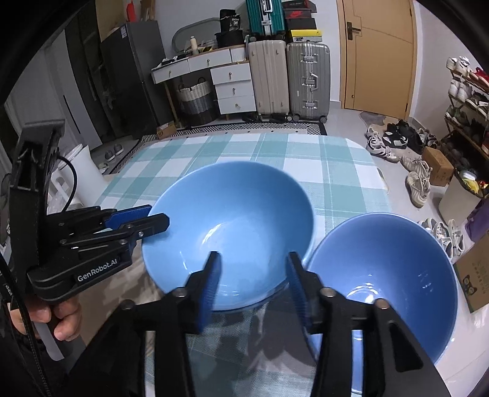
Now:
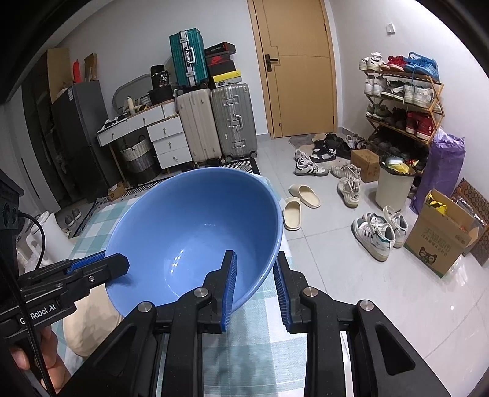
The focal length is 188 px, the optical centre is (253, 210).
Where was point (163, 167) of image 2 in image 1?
[222, 112]
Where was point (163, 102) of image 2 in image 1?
[232, 46]
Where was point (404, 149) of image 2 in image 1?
[474, 165]
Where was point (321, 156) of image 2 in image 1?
[393, 141]
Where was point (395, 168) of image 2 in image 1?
[468, 183]
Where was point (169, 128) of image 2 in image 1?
[236, 73]
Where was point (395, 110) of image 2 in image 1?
[474, 123]
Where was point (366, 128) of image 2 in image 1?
[441, 127]
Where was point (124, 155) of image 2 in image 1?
[181, 95]
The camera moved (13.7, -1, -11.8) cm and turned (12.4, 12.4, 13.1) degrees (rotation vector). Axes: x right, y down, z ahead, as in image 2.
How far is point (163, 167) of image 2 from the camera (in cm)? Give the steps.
Same point in image 1: (222, 112)
Lens distortion: too large to triangulate
Estimated depth ≈ 194.3 cm
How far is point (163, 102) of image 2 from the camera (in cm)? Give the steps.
Same point in image 1: (232, 46)
Lens distortion: too large to triangulate
Estimated depth ≈ 150.9 cm
